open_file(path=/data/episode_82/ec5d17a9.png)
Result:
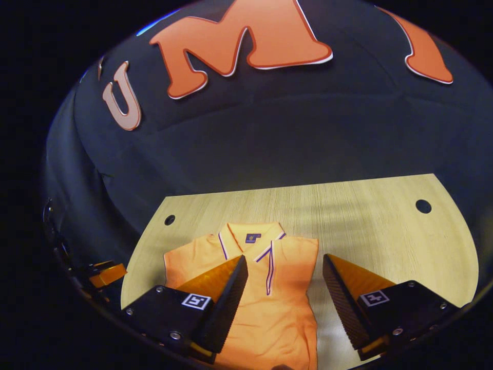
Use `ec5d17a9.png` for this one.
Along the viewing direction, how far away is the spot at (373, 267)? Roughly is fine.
about 21 centimetres
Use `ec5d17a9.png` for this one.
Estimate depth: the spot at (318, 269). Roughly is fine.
about 26 centimetres
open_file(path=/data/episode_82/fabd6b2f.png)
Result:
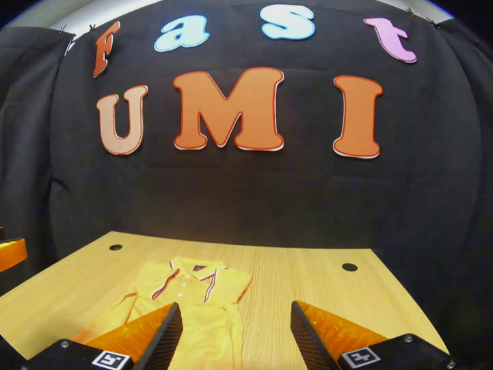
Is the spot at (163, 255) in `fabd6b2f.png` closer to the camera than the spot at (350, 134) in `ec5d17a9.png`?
no
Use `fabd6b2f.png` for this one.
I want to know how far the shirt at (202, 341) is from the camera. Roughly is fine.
about 28 centimetres
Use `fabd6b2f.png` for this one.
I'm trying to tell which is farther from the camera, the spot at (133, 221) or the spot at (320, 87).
the spot at (133, 221)
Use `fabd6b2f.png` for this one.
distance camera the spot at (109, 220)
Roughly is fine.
about 80 centimetres
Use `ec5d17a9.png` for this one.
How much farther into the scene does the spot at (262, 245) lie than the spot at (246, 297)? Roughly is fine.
about 9 centimetres
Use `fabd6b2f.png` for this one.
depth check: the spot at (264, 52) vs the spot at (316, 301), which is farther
the spot at (264, 52)
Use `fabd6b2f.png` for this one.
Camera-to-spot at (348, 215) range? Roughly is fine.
about 67 centimetres
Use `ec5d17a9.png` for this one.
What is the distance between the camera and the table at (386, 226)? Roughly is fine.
about 26 centimetres
